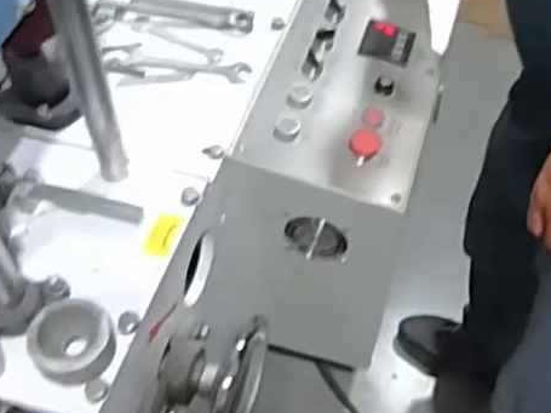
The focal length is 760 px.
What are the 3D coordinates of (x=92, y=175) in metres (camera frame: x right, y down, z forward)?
(-0.213, -0.037, 0.900)

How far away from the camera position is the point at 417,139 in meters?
0.984

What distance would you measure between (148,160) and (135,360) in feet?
0.802

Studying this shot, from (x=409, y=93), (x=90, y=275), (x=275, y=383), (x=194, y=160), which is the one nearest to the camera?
(x=90, y=275)

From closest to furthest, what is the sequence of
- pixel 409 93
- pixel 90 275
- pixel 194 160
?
pixel 90 275
pixel 194 160
pixel 409 93

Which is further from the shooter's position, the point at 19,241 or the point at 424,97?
the point at 424,97

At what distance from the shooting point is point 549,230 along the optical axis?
25.38 inches

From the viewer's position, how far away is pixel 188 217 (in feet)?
2.796

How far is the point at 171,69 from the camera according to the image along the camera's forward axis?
3.314 ft

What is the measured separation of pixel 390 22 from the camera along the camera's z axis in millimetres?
1085

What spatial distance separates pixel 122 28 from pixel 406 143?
0.420m

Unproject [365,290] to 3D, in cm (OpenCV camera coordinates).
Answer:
(17.9, 16.7, 149.5)

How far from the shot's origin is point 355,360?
4.877 feet

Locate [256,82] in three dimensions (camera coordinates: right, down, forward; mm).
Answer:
(-25, -162, 997)

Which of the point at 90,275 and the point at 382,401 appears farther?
the point at 382,401

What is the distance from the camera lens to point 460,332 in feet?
4.586

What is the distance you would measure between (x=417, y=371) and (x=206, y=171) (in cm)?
78.4

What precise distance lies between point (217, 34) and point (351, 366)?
73.8 cm

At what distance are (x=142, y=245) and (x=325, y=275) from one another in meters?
0.704

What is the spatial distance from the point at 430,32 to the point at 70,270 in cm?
66.7

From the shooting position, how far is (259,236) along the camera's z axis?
1237 millimetres

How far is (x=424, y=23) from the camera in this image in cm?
114.8

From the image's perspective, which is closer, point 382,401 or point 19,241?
point 19,241
